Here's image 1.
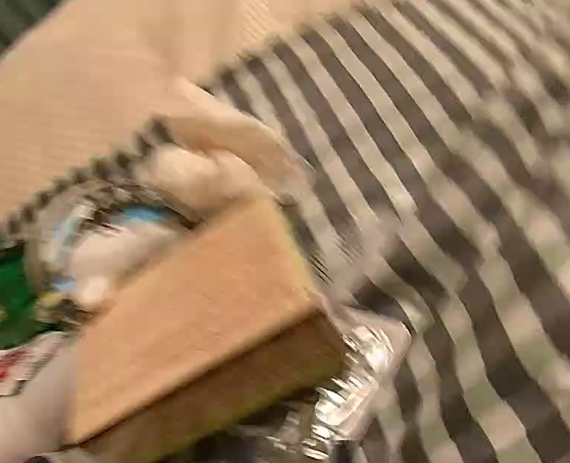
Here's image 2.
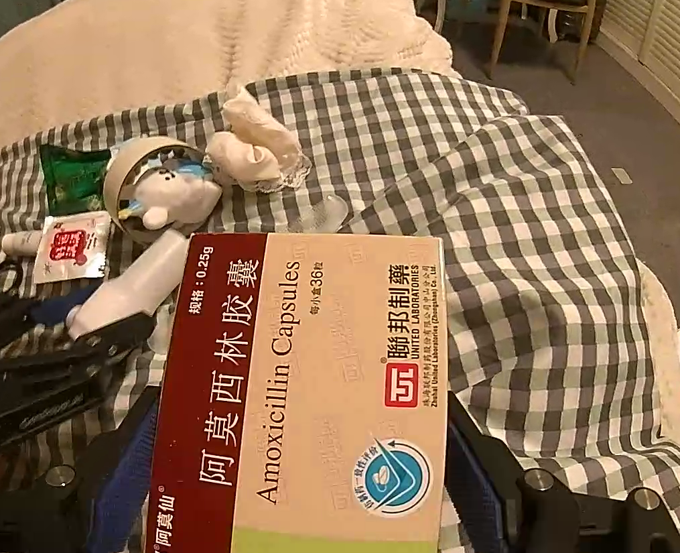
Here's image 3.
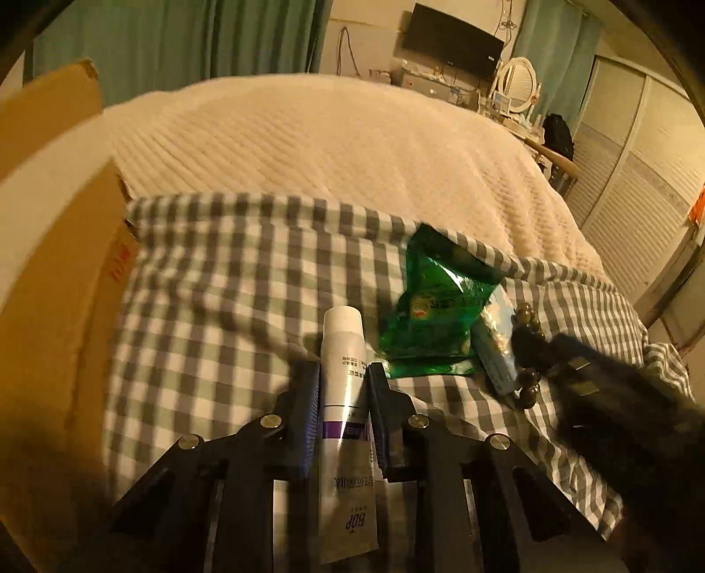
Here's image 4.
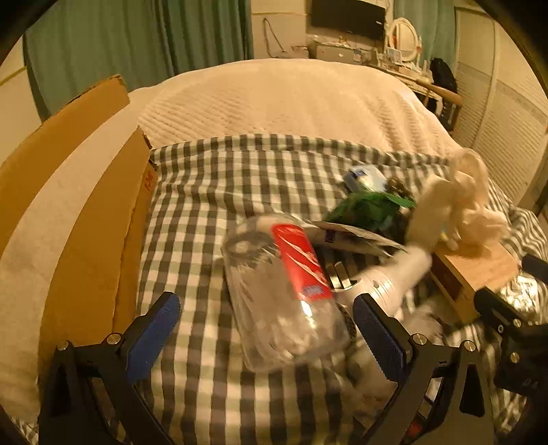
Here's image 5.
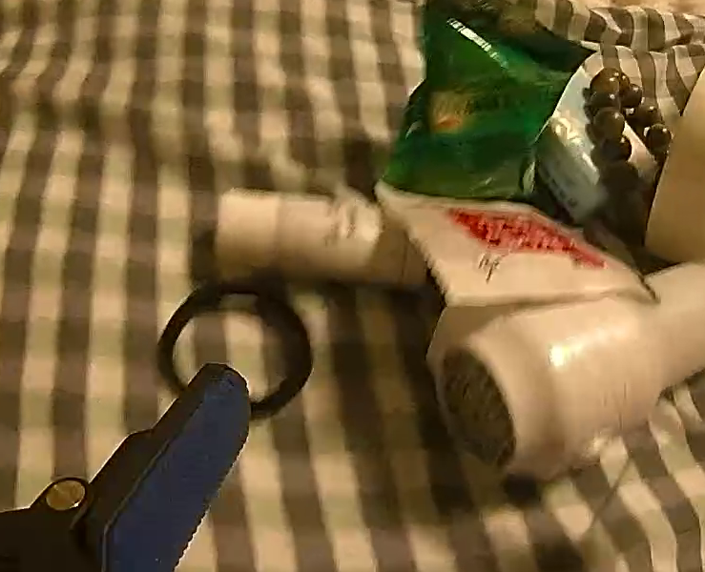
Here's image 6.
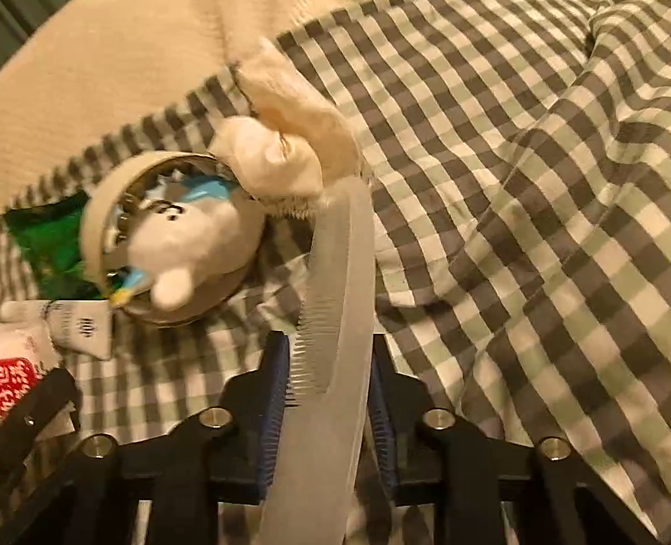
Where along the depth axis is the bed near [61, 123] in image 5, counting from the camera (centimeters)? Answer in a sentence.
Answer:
Looking through the camera, the bed near [61, 123] in image 5 is about 17.4 centimeters away.
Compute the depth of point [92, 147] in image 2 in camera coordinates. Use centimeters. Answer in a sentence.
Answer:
From the lens, point [92, 147] in image 2 is about 32.0 centimeters away.
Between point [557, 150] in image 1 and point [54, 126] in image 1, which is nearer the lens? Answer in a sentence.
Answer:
Between point [54, 126] in image 1 and point [557, 150] in image 1, the one more in the foreground is point [557, 150] in image 1.
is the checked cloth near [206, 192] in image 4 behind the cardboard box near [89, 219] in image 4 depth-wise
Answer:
yes
